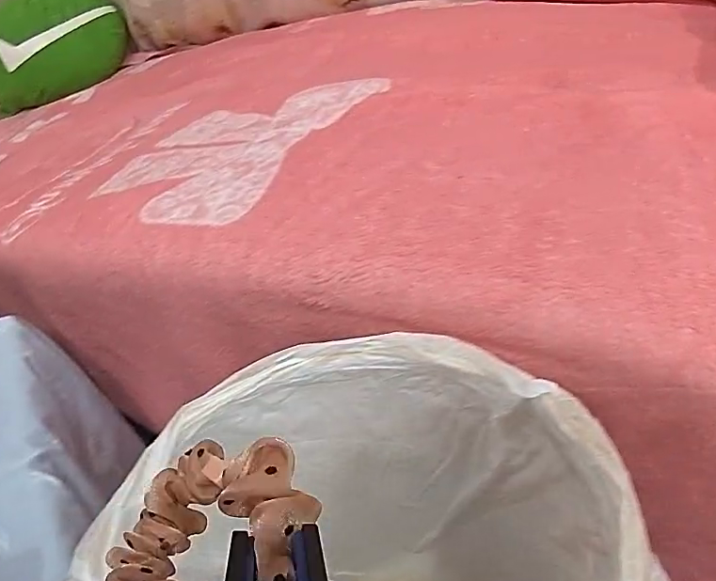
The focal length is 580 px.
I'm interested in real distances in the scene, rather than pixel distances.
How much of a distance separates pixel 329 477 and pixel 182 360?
0.532 ft

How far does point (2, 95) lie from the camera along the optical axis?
1074 millimetres

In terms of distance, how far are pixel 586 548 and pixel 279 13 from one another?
1.014 metres

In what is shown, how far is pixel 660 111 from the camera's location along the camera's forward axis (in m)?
0.405

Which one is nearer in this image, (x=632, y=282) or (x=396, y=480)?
(x=632, y=282)

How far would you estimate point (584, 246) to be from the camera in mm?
298

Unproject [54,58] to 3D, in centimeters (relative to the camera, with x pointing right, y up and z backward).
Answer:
(-61.4, 53.0, -105.9)

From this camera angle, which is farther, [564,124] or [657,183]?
[564,124]

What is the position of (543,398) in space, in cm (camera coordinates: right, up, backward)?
(8.4, -4.5, -25.0)

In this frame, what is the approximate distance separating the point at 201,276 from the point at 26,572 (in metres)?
0.216

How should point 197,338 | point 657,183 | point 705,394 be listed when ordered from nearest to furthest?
point 705,394
point 657,183
point 197,338

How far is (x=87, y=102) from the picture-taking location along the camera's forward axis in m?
0.905

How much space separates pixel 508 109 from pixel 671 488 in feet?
1.030

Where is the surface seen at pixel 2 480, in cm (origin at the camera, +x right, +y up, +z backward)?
(-22.4, -11.3, -30.3)

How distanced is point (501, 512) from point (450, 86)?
1.223ft

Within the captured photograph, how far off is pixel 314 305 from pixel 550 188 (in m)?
0.164

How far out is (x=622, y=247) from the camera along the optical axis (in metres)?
0.292

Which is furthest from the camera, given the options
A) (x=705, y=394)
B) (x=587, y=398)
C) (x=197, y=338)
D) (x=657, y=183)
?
(x=197, y=338)

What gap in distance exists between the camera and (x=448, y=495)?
0.341 m

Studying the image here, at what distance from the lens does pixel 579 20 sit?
2.048ft

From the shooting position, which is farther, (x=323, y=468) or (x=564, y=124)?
(x=564, y=124)

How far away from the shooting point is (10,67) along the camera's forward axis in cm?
104.1

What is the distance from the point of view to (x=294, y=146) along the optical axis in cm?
48.2
